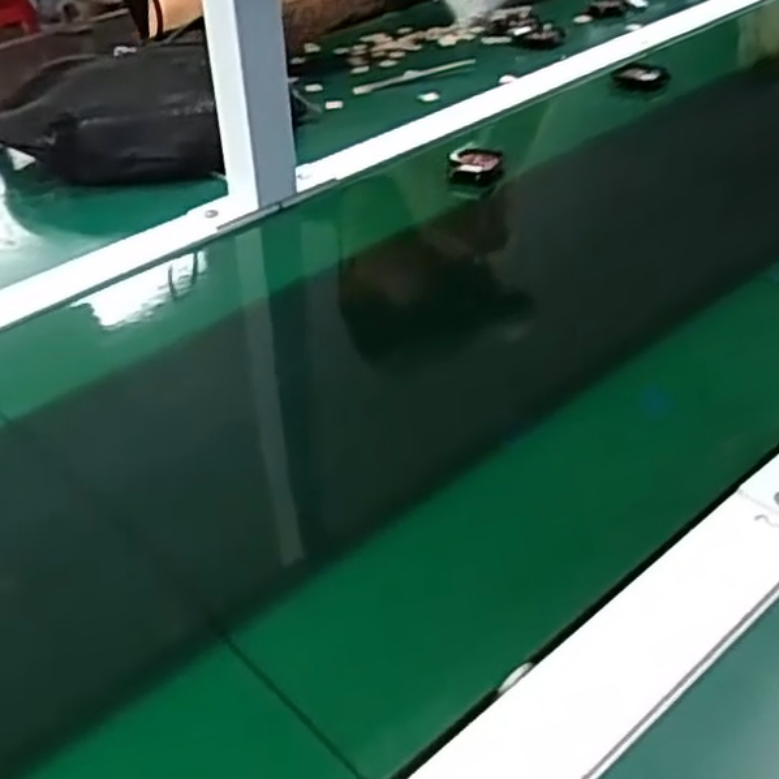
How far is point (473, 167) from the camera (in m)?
0.740
